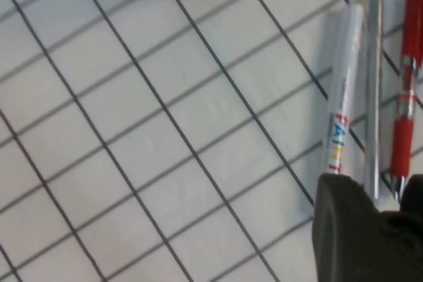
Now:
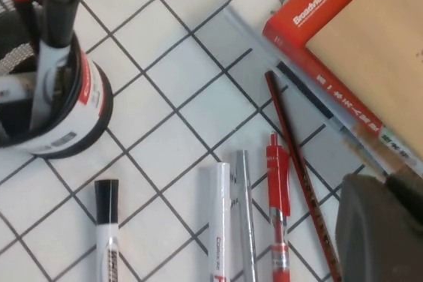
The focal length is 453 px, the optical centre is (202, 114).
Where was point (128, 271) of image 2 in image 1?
[242, 104]
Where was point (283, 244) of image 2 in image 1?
[411, 92]
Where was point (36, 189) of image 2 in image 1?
[157, 15]
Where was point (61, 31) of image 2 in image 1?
out of view
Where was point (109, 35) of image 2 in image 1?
out of view
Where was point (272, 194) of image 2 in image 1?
[407, 43]
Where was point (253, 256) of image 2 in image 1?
[378, 100]
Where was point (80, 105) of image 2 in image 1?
out of view
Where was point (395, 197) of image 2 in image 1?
on the gripper
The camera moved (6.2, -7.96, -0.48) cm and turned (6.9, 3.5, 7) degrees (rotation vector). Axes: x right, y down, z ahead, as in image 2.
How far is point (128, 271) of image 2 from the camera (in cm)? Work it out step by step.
In image 1: (242, 104)
Lens distortion: small
Corrected for the turn = (242, 104) rotated by (-6.9, -3.5, -7) degrees = (216, 155)
Shift in y = 155 − 271 = -116 px
Pixels from centre = 155 − 114 = 41 px
Depth = (focal length × move down − pixels from centre × move ahead) / shift = (453 × (-7.96) − 41 × (-0.48)) / (-116) = (-3605.88 − (-19.68)) / (-116) = -3586.2 / (-116) = 30.9 cm
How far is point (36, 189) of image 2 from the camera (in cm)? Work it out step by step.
In image 1: (157, 15)
Lens distortion: small
Corrected for the turn = (157, 15) rotated by (-6.9, -3.5, -7) degrees = (122, 78)
Shift in y = 78 − 189 = -111 px
Pixels from centre = 78 − 114 = -36 px
Depth = (focal length × move down − pixels from centre × move ahead) / shift = (453 × (-7.96) − (-36) × (-0.48)) / (-111) = (-3605.88 − 17.28) / (-111) = -3623.16 / (-111) = 32.6 cm
